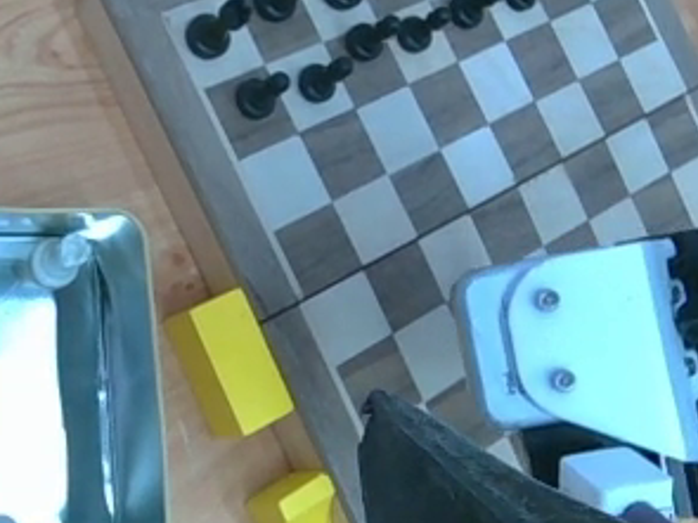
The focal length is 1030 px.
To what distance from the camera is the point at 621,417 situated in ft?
0.874

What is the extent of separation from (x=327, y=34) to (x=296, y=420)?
0.515 feet

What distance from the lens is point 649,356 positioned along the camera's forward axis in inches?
10.42

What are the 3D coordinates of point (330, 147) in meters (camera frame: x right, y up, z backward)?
(-0.009, 0.045, -0.417)

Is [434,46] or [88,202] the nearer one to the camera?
[88,202]

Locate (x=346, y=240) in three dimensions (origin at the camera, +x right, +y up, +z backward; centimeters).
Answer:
(-0.2, 0.8, -41.2)

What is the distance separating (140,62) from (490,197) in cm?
16.5

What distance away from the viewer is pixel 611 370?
0.266m

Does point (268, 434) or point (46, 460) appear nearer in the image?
point (46, 460)

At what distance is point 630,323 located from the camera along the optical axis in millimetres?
265

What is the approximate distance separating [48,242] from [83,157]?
0.043 metres

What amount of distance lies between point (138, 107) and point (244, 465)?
5.66 inches

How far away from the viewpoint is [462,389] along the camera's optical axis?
432 mm

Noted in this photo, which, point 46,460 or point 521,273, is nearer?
point 521,273

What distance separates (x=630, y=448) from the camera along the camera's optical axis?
27.2cm

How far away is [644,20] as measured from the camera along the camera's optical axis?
537 mm

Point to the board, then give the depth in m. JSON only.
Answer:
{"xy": [490, 121], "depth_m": 0.468}

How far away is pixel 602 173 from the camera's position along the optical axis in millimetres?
499
